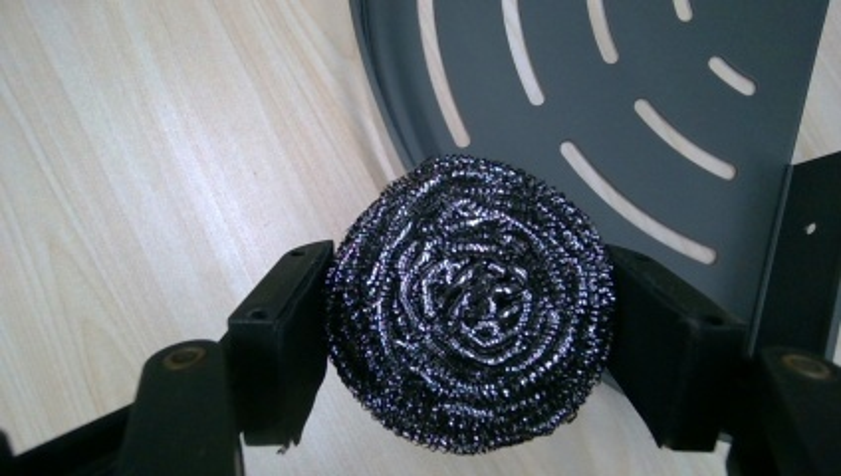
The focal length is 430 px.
Input: which direction in depth does the dark slotted corner tray located at [760, 34] travel to get to the round steel scourer: farther from the camera or closer to it?
Output: closer
Input: Getting the dark slotted corner tray located at [760, 34] to the round steel scourer means moving it which way on screen, right or left?
Output: left
Input: Assess: is the round steel scourer too wide for a finger spread of 3 centimeters? Write 1 for yes and 0 for no.
Output: 1
